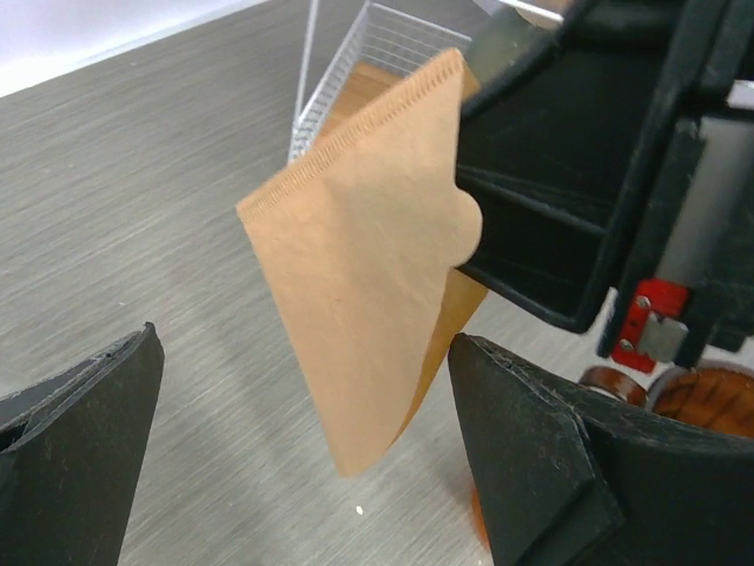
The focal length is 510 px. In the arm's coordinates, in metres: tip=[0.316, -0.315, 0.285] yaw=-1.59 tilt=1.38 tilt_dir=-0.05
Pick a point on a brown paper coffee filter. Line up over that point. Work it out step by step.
Brown paper coffee filter: pixel (362, 223)
Where the gripper would land: (267, 480)
Offset right in the image ≈ 0.015 m
Offset up in the image ≈ 0.035 m
Image right, in the arm's axes = (cos(yaw), sin(yaw)) = (cos(-1.59), sin(-1.59)) = (-0.019, -1.000)
Image up, in the arm's axes = (-sin(yaw), cos(yaw)) = (1.000, -0.019)
Move = offset right × image right + offset up × image up = 0.015 × (-0.019, -1.000) + 0.035 × (1.000, -0.019) = (0.035, -0.016) m
New position = tip + move = (0.316, -0.315) + (0.035, -0.016) = (0.351, -0.331) m
Distance to move = √(0.035² + (-0.016)²) = 0.038 m
Lined up before moving (within 0.02 m)? 0.038 ≥ 0.02, so no
